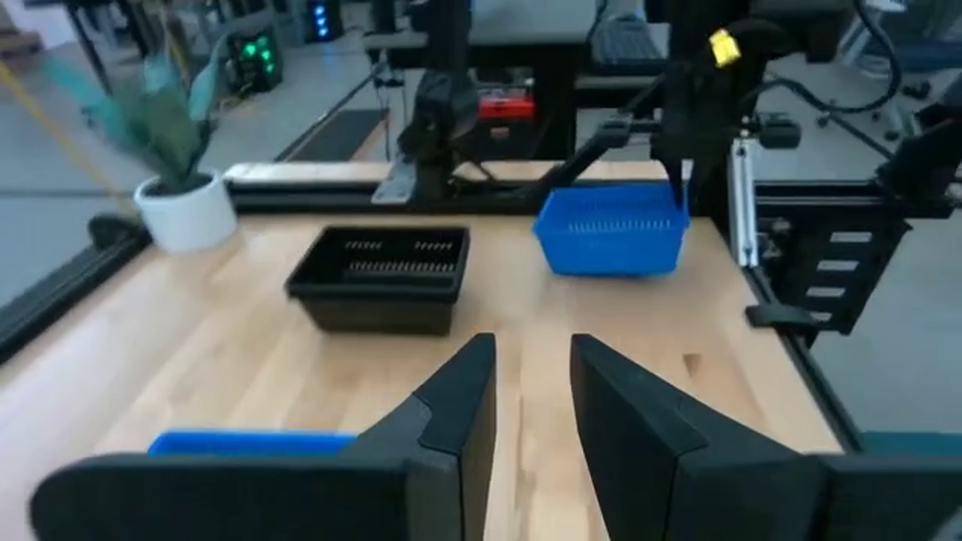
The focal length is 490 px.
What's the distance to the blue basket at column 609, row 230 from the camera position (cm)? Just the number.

48.3

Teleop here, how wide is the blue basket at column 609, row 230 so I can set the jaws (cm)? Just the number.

14.4

